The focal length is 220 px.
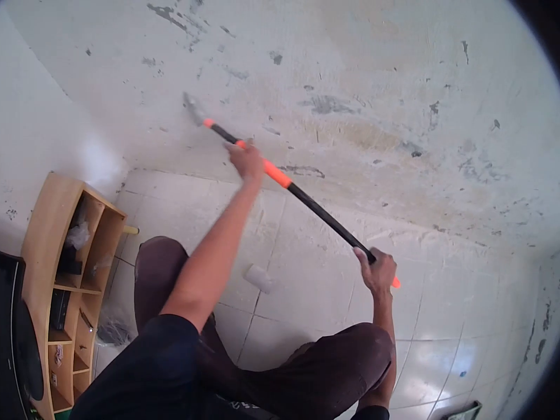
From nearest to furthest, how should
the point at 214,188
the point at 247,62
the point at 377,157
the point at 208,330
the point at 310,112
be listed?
the point at 247,62
the point at 208,330
the point at 310,112
the point at 377,157
the point at 214,188

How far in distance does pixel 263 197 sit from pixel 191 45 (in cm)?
57.3

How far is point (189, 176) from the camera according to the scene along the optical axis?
2.715ft

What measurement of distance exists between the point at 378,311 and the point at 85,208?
880mm

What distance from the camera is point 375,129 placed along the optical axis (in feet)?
1.33

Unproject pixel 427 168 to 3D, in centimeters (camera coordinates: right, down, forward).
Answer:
(38.1, -10.3, 44.9)

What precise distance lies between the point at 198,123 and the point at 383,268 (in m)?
0.58

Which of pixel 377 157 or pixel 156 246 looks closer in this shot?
pixel 156 246

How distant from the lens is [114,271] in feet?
2.21

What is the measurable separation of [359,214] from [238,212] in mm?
521

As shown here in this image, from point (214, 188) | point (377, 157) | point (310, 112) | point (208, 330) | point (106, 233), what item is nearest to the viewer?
point (208, 330)

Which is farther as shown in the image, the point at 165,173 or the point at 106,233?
the point at 165,173

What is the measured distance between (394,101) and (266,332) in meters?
0.71

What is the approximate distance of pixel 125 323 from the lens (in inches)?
21.00

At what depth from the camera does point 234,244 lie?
38.8cm

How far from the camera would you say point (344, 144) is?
48.3 centimetres

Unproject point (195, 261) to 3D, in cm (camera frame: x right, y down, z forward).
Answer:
(-14.0, 8.8, 33.6)

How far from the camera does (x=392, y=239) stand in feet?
2.34

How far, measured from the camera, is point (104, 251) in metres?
0.56

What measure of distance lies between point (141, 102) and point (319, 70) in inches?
19.14

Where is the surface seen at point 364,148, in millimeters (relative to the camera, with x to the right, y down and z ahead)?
(204, -144, 470)

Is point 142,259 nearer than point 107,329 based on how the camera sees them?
Yes

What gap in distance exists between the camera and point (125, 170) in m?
0.83
